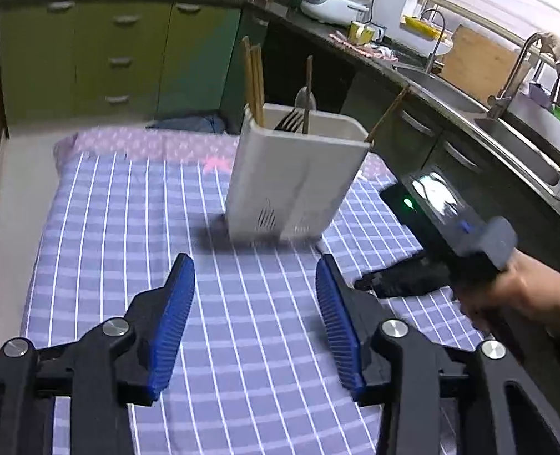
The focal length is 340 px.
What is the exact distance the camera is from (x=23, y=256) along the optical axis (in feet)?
3.265

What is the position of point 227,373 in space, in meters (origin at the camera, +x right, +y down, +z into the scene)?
(-0.047, 0.140, 0.300)

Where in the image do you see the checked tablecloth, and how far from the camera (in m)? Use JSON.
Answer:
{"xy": [246, 344], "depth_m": 0.329}

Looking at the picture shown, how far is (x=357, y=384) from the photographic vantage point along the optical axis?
2.86 inches

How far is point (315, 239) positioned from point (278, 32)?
4.174ft

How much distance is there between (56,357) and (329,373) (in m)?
0.305

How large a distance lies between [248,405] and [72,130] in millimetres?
1814

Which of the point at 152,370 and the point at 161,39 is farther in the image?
the point at 161,39

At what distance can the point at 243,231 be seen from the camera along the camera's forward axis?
1.373 feet

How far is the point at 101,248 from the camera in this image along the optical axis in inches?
13.86

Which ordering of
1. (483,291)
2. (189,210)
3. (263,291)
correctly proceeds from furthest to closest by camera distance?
(189,210) → (263,291) → (483,291)

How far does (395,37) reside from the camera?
1.466 meters

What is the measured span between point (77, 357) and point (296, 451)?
0.267 m

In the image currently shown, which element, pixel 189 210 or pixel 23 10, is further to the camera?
pixel 23 10

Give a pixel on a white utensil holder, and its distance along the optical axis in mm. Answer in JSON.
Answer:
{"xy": [293, 177], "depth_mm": 371}

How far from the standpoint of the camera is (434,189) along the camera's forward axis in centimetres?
28.6

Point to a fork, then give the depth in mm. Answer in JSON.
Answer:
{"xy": [292, 119], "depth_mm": 379}

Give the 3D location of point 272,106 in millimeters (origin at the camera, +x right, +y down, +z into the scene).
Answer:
(-8, -136, 369)

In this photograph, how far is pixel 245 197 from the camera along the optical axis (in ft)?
1.237

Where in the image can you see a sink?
(507,133)

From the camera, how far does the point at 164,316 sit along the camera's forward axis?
91mm
